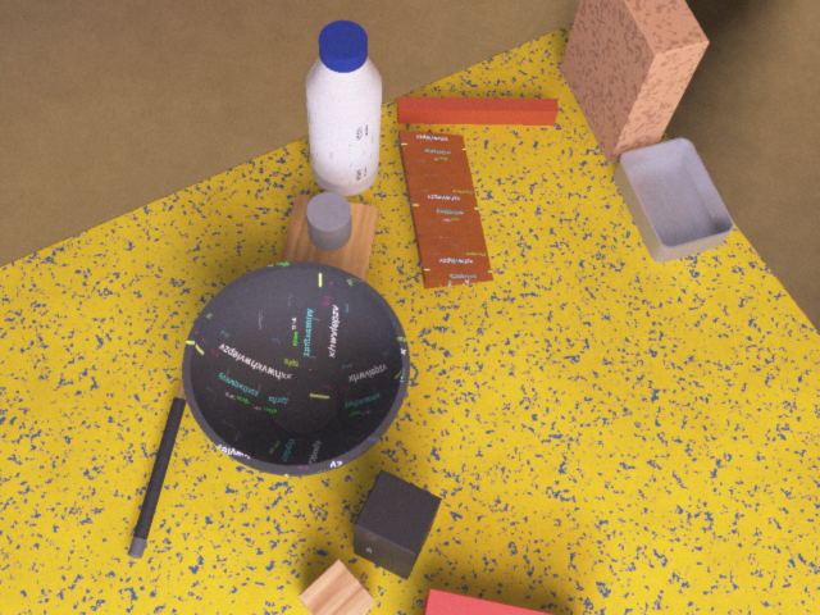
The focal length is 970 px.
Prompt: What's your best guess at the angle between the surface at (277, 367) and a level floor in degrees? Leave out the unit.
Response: 46

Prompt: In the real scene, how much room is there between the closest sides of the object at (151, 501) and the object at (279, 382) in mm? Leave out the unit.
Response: 34

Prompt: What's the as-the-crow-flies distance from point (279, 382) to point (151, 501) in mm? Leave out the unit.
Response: 110

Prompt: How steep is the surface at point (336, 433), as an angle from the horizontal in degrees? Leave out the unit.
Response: 49

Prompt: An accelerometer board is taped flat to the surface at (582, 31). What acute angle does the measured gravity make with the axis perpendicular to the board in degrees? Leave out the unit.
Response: 90

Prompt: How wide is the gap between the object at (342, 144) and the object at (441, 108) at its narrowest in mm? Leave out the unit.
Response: 31

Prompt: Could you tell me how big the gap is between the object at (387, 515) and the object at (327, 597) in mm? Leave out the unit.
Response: 11

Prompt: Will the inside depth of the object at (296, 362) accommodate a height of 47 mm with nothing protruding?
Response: yes

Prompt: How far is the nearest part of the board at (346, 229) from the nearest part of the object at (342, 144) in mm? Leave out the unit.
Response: 10

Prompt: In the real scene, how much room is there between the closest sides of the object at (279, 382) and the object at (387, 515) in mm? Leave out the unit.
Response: 17

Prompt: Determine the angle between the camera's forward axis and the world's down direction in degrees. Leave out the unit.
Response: 24

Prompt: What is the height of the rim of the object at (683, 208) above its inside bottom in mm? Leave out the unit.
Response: 20

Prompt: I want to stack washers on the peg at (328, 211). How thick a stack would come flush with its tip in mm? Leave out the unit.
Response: 29

